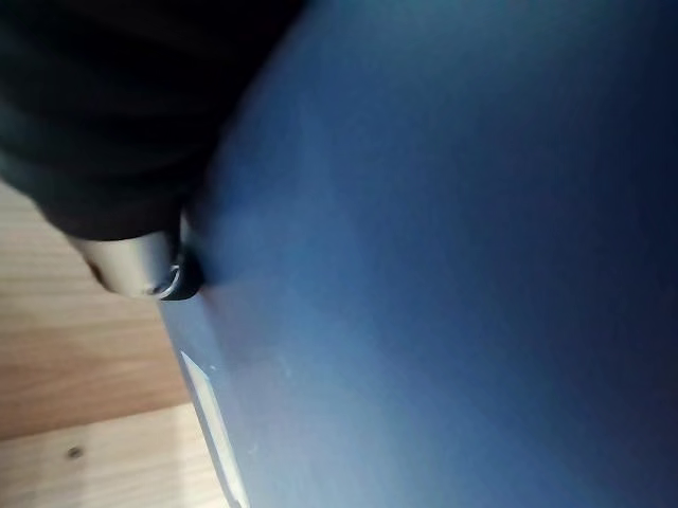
the depth at the surface at (368, 429)? A rough figure will do.
Roughly 2 inches.

Looking at this photo, is the surface at (486, 389) or the surface at (235, 170) farther from where the picture was taken?
The surface at (235, 170).

Could you figure out which of the surface at (358, 306) and the surface at (301, 486) is farther away?
The surface at (301, 486).

What's the depth to the surface at (293, 427)? A rough figure will do.
Roughly 3 inches.

what is distance between the surface at (368, 429) and the surface at (301, 486)
A rough figure will do.
Roughly 2 inches.

